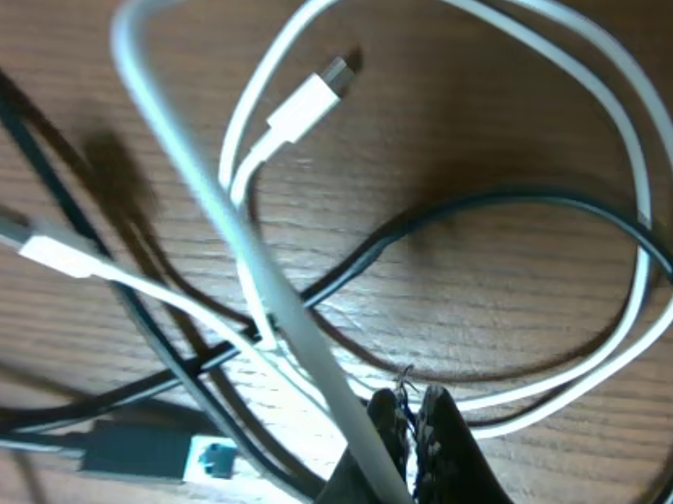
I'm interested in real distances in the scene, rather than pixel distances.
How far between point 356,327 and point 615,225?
0.243 ft

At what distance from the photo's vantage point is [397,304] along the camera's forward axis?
0.14 m

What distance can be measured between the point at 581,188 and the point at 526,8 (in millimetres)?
47

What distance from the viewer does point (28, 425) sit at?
0.17m

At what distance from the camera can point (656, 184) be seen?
0.410 feet

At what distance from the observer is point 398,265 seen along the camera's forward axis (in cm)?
14.0

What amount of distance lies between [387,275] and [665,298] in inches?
2.94

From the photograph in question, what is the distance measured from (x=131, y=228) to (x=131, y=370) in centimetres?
4.2

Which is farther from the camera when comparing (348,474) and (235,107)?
(235,107)

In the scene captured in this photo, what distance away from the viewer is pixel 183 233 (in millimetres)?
148

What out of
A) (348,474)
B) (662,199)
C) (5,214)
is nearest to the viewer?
(348,474)

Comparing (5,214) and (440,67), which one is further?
(5,214)

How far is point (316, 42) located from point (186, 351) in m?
0.09

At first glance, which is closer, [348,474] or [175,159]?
[348,474]

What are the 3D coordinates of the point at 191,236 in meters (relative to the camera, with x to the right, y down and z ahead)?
(-0.038, -0.004, 0.148)

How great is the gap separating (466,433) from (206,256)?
0.09m

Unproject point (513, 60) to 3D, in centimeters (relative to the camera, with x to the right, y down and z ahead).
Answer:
(4.4, -4.8, 12.6)

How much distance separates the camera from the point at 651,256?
127 millimetres

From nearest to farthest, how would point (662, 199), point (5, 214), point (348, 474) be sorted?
point (348, 474) → point (662, 199) → point (5, 214)

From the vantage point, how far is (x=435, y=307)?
0.14m

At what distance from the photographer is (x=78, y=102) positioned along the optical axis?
0.15 meters

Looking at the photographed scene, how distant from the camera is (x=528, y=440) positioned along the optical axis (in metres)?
0.14

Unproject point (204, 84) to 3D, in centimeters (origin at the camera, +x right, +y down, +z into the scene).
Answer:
(-3.3, -4.3, 14.0)
